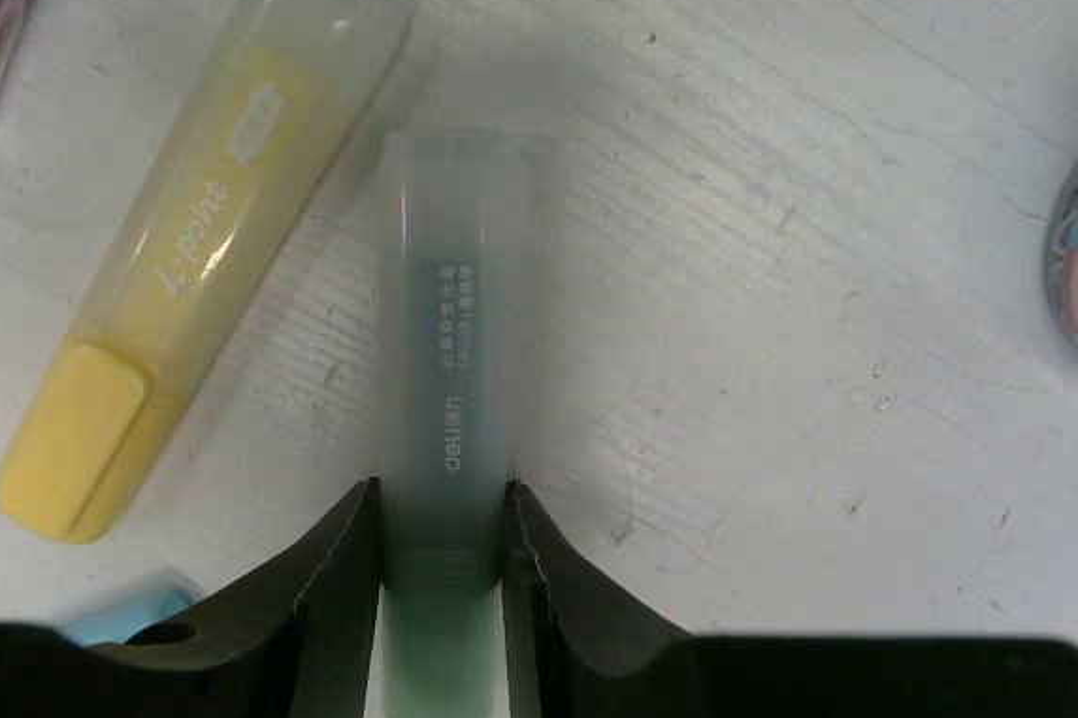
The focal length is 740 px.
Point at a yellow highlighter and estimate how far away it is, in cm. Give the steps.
Location: (193, 259)
Edge pixels: (130, 211), (260, 279)
Apparent size = √((260 - 130)² + (279 - 211)²) = 147 px
Physical size ≈ 2.5 cm
Depth = focal length × physical size / apparent size = 740 × 2.5 / 147 = 12.6 cm
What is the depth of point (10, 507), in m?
0.136
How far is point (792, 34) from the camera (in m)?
0.118
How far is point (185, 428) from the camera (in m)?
0.147
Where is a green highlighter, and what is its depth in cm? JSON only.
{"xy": [441, 334], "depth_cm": 12.5}
